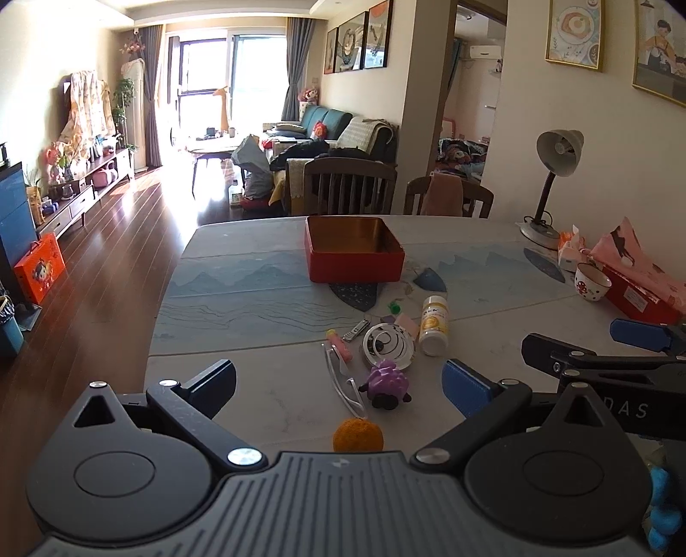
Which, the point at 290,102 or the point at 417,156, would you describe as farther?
the point at 290,102

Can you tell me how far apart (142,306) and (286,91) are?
4.037 meters

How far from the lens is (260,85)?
159.94 inches

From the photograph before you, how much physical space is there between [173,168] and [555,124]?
459.1 centimetres

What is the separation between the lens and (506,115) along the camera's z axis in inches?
47.09

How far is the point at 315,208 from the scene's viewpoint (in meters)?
1.636

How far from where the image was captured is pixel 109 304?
157.1 centimetres

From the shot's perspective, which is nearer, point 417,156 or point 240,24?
point 417,156

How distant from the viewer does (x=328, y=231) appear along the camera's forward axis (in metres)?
0.735

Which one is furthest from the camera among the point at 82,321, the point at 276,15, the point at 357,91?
the point at 276,15

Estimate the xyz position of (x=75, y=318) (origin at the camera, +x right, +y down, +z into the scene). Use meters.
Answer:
(-1.573, 0.197, 1.423)

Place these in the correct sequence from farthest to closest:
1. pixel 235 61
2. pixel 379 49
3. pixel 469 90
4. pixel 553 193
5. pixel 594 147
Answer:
1. pixel 469 90
2. pixel 235 61
3. pixel 379 49
4. pixel 553 193
5. pixel 594 147

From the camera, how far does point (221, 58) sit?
12.226ft

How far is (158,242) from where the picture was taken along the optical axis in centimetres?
223.5

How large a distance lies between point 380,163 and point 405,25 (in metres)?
1.477

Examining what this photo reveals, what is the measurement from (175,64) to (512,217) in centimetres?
497.7

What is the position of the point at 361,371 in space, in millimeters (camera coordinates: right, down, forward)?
(30, 118, 427)

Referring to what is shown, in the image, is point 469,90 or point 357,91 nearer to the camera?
point 357,91

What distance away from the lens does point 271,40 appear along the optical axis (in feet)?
12.085

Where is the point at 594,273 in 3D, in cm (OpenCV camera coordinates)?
(68.0, -3.2, 65.3)

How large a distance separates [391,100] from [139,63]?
3624 mm

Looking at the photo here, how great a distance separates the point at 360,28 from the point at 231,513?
3.619 m

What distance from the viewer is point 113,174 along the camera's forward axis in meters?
2.985
